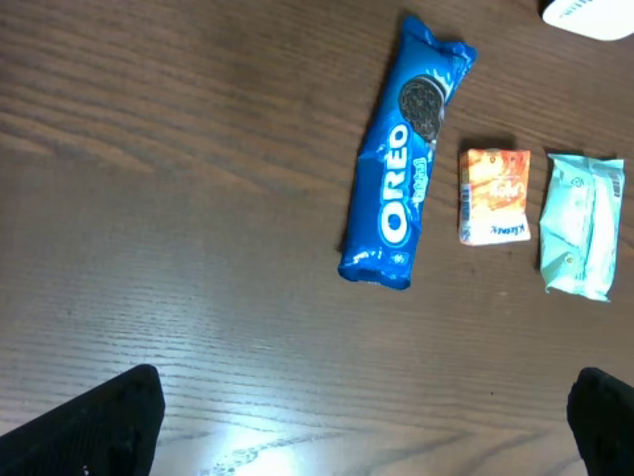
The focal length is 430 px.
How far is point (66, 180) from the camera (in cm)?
27.6
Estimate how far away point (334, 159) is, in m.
0.32
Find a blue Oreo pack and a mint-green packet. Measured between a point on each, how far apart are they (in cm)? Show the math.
Blue Oreo pack: pixel (432, 66), depth ~ 30.8 cm
Mint-green packet: pixel (579, 222), depth ~ 36.0 cm
Offset in the image plane ~ 17.2 cm
Depth offset = 36.0 - 30.8 = 5.2 cm
Distance = sqrt(offset in the image plane**2 + depth offset**2) = sqrt(17.2**2 + 5.2**2) = 18.0 cm
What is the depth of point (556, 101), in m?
0.37
